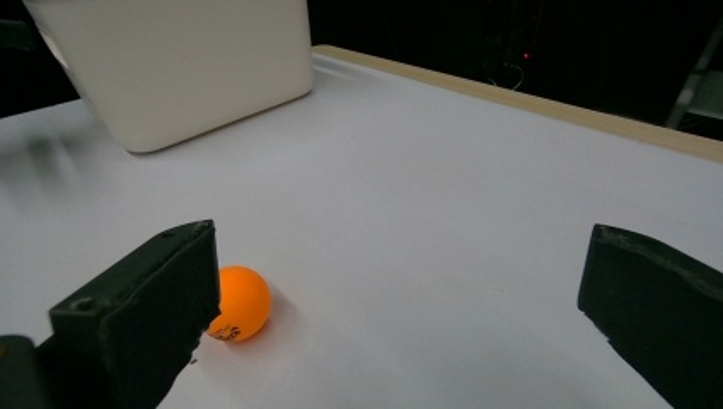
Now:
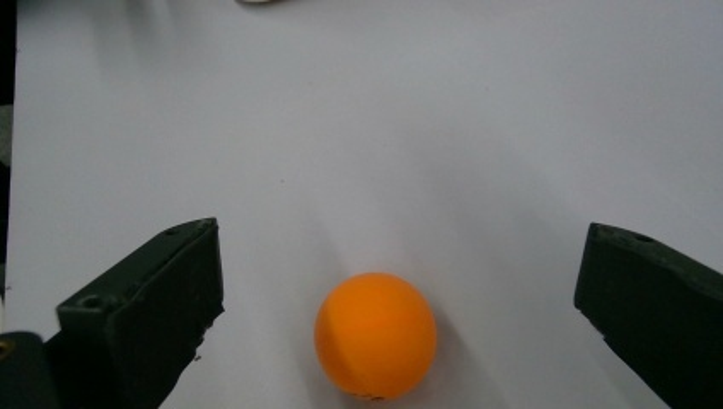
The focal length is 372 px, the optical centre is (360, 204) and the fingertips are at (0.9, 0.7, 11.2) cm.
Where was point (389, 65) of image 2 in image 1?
[245, 172]
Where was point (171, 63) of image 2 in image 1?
[79, 199]
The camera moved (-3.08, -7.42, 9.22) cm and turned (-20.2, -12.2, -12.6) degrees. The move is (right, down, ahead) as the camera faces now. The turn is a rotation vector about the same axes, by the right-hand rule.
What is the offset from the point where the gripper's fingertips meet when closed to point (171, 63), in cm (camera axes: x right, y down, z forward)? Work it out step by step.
Same point in image 1: (79, 199)
Lens distortion: small
Corrected for the turn = (79, 199) rotated by (20.2, 12.2, 12.6) degrees = (190, 19)
Parallax in y = 19 - 63 = -44 px
Pixels from centre = 19 - 204 = -185 px
Depth = (focal length · move down - pixels from centre · move ahead) / parallax = (372 · (-7.42) - (-185) · 9.22) / (-44) = (-2760.24 - (-1705.7)) / (-44) = -1054.54 / (-44) = 24.0 cm
Right of the camera ≈ -12.4 cm
Down from the camera ≈ -9.1 cm
From the fingertips = (right, down, depth) - fingertips = (-12.4, -9.1, 24.0) - (0.9, 0.7, 11.2) = (-13.3, -9.8, 12.8) cm
If I closed now, would that point be between the fingertips? no
